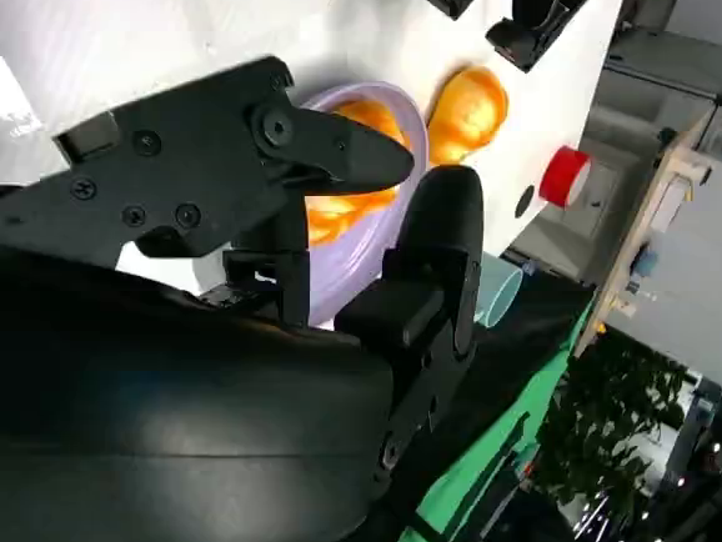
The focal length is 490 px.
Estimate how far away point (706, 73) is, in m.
2.162
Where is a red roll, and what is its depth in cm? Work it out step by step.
Position in the image: (563, 179)
Edges: (552, 203), (578, 150)
Size in the image = sqrt((578 - 552)^2 + (203 - 150)^2) = 59 px
True size: about 9.1 cm
Distance = focal length * true size / size in the image = 490 * 9.1 / 59 = 75.6 cm
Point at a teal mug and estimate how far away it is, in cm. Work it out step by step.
Position in the image: (497, 291)
Edges: (483, 325), (505, 260)
Size in the image = sqrt((505 - 483)^2 + (325 - 260)^2) = 69 px
True size: about 7.7 cm
Distance = focal length * true size / size in the image = 490 * 7.7 / 69 = 54.7 cm
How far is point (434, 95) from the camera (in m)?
0.417
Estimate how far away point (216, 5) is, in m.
0.228
